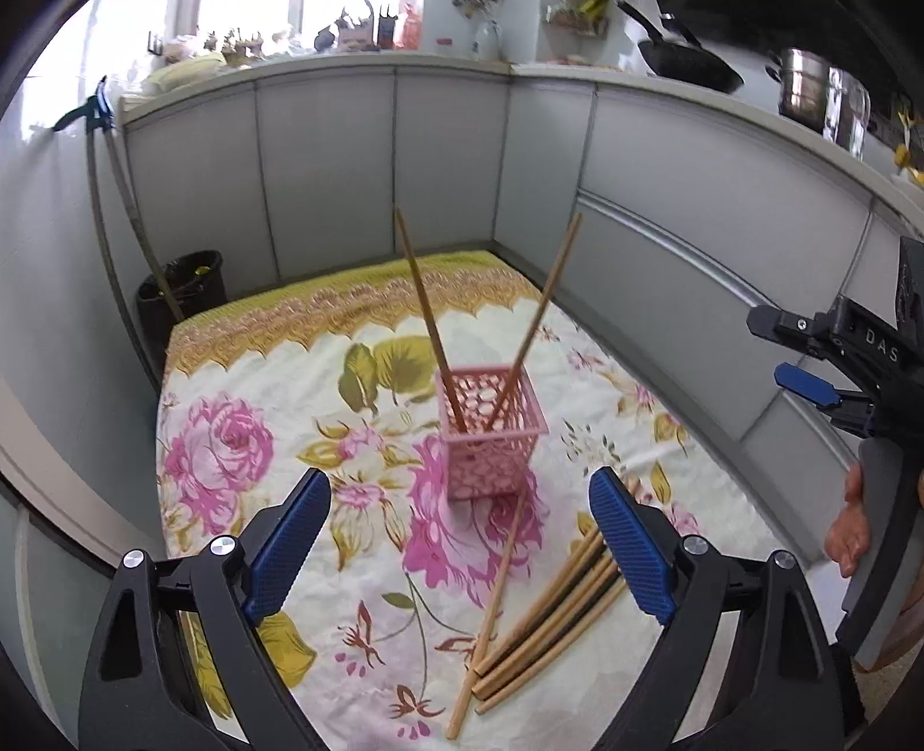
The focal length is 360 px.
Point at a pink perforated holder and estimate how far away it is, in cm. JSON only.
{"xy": [485, 465], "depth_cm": 27.5}
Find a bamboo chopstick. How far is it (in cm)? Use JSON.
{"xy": [485, 629], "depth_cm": 22.4}
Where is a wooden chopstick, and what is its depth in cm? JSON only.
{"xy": [460, 420], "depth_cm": 28.6}
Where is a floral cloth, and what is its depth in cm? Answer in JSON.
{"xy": [370, 640], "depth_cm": 21.0}
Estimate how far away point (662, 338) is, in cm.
79.2
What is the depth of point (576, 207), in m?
0.897
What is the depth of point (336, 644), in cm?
20.3
